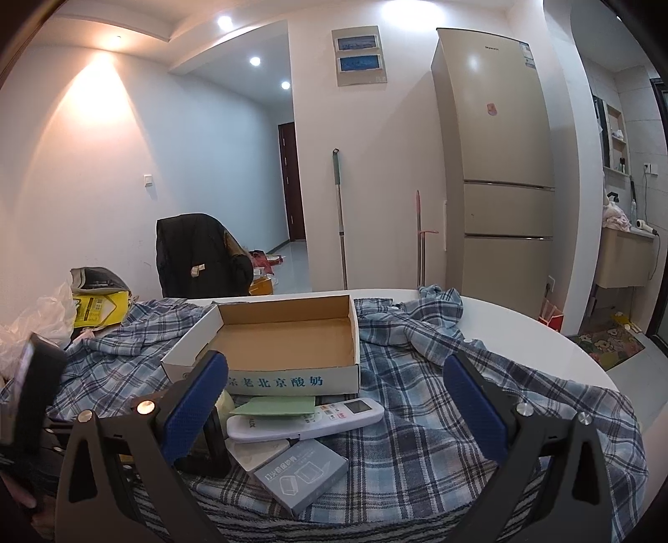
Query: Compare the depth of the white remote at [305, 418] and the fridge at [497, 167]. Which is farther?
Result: The fridge.
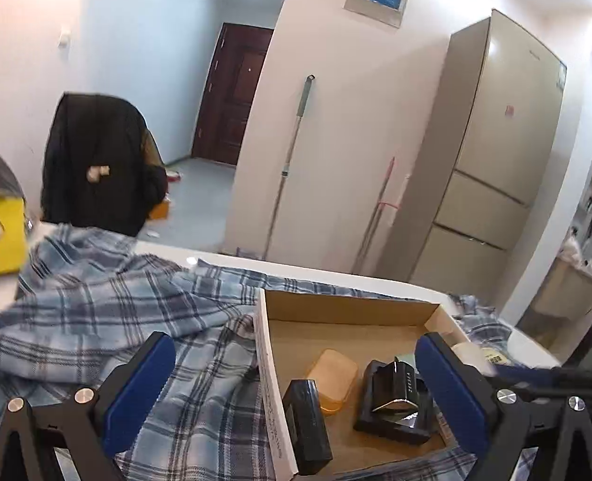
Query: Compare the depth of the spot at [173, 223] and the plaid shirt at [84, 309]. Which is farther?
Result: The spot at [173, 223].
